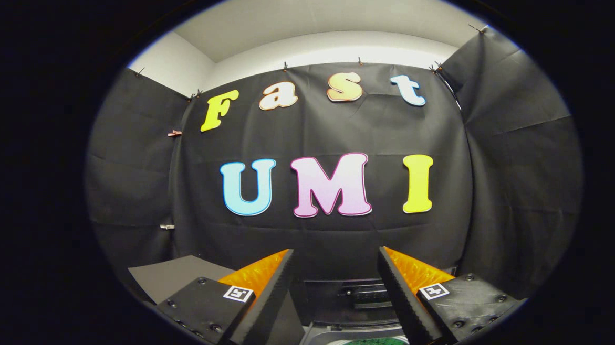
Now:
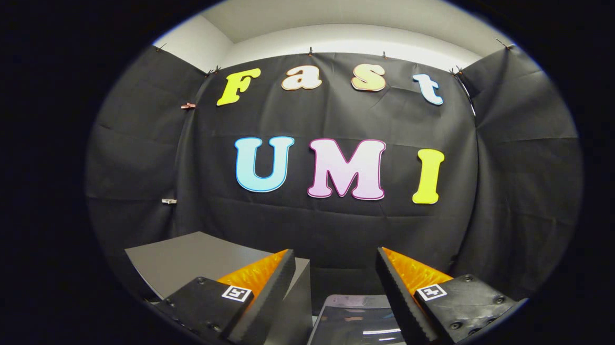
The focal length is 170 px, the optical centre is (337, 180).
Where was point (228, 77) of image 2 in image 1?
[209, 101]
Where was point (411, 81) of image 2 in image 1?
[389, 84]
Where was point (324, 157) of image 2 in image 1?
[306, 176]
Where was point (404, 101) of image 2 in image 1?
[383, 107]
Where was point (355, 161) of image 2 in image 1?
[338, 177]
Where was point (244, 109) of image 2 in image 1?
[226, 133]
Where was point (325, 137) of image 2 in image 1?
[306, 155]
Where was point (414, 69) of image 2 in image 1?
[391, 71]
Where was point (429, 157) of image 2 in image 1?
[416, 163]
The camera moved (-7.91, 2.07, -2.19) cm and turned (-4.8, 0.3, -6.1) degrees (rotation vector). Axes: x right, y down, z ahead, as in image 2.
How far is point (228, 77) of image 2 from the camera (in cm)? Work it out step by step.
In image 1: (209, 101)
Lens distortion: too large to triangulate
Depth by eye: about 78.7 cm
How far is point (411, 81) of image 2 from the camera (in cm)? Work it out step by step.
In image 1: (389, 84)
Lens distortion: too large to triangulate
Depth by eye: about 75.4 cm
